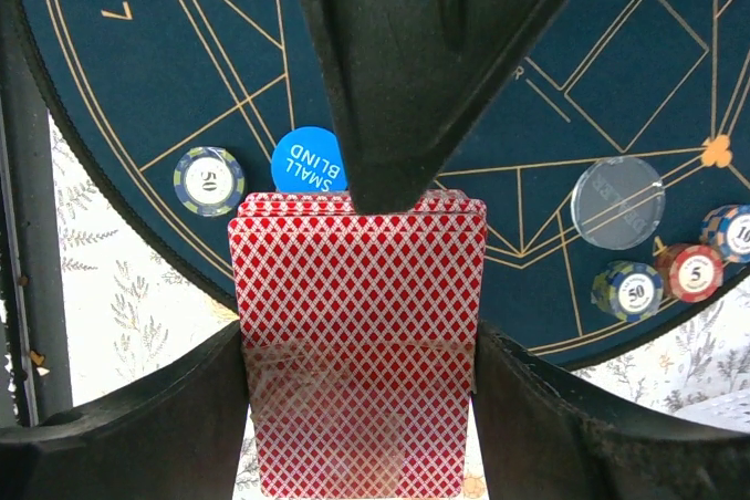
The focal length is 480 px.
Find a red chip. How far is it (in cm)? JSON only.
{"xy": [688, 264], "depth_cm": 32.7}
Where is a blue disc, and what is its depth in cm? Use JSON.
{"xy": [308, 170], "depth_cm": 29.9}
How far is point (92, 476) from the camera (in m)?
0.058
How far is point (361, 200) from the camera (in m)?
0.096
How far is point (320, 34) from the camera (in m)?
0.081
